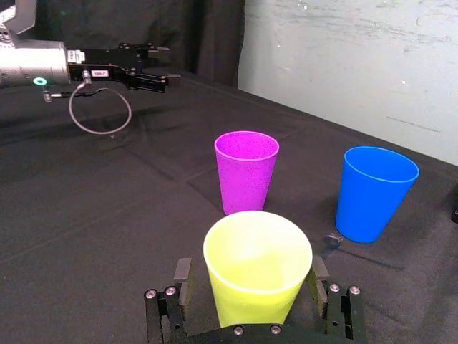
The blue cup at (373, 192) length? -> 9.5 centimeters.
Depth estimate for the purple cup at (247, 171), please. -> 26.0 centimeters.
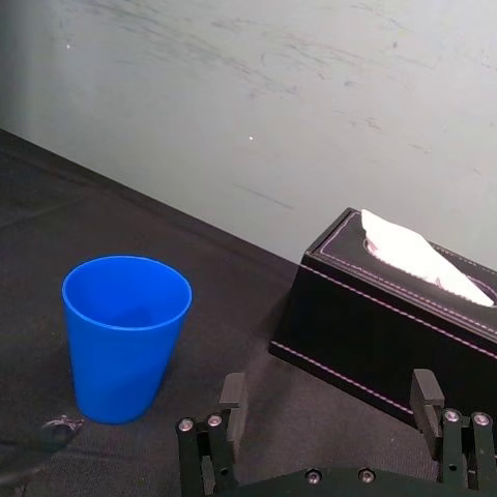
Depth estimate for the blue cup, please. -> 19.0 centimeters.
